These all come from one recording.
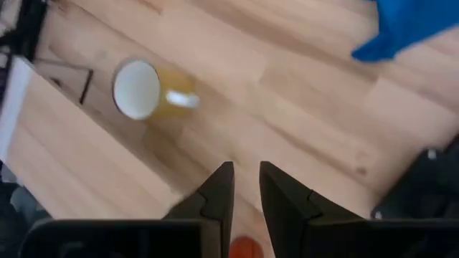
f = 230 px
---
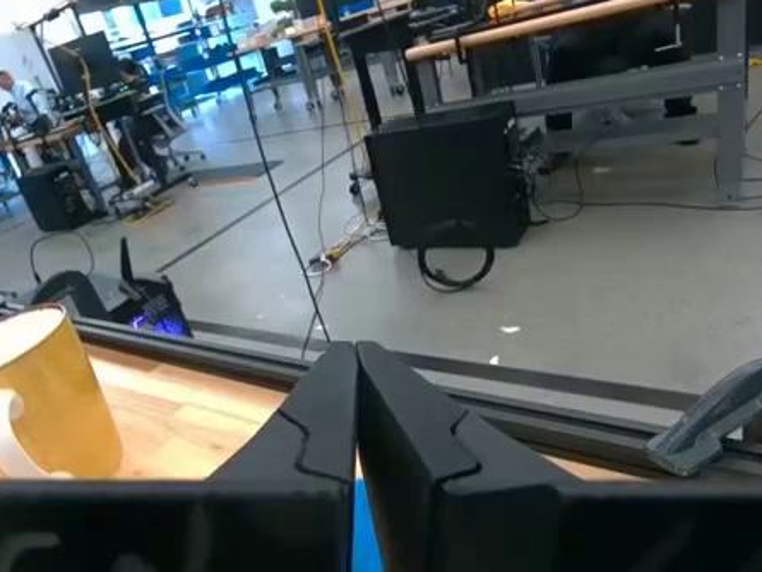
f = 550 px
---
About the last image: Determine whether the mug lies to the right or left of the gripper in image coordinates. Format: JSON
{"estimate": "left"}

